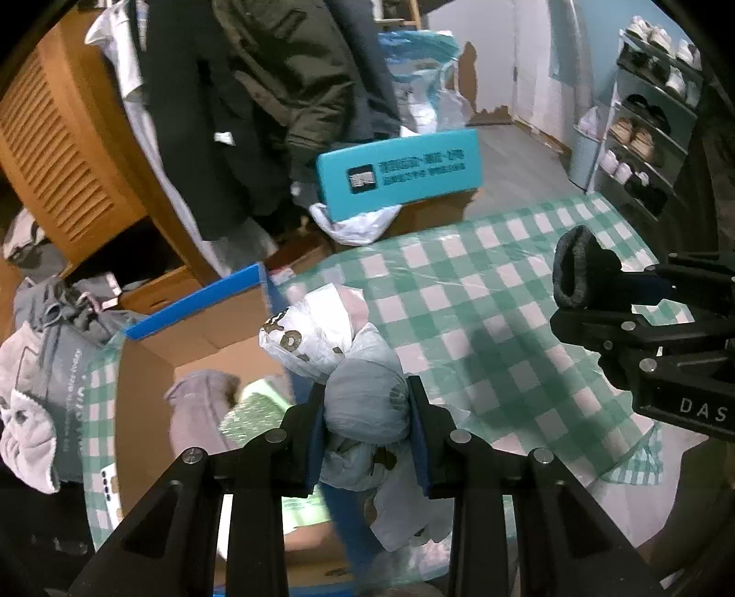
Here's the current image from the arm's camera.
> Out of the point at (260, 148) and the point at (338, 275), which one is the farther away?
The point at (260, 148).
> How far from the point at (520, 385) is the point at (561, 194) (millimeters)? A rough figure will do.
1175mm.
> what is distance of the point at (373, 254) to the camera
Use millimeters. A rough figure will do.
388mm.
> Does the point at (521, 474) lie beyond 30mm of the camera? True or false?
True.
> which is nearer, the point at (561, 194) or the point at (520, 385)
The point at (520, 385).
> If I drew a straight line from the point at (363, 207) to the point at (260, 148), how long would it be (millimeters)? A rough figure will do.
241mm.
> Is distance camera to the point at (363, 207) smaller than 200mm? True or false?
False.
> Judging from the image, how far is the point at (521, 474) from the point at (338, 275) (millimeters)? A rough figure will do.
334mm.
